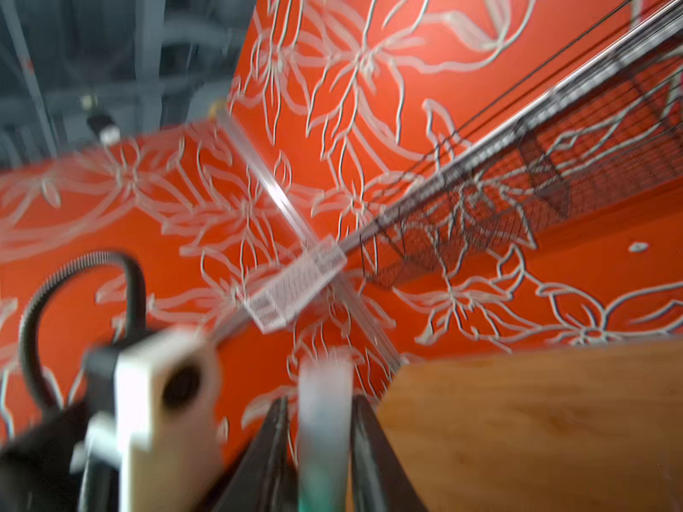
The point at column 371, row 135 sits 25 inches from the camera.
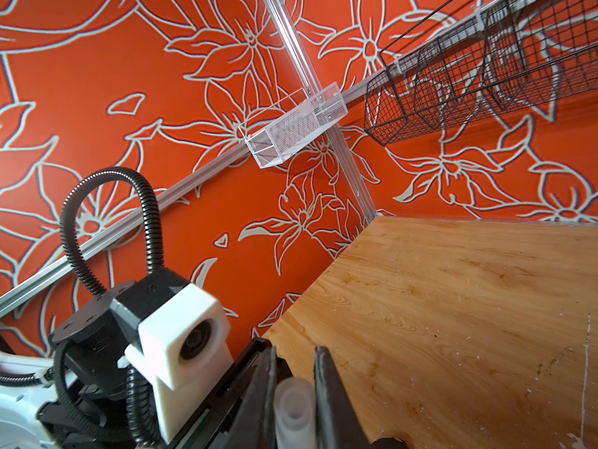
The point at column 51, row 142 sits 20 inches from the camera.
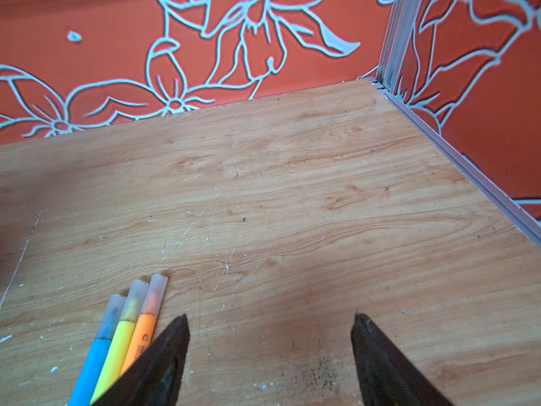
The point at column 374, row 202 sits 11 inches from the camera.
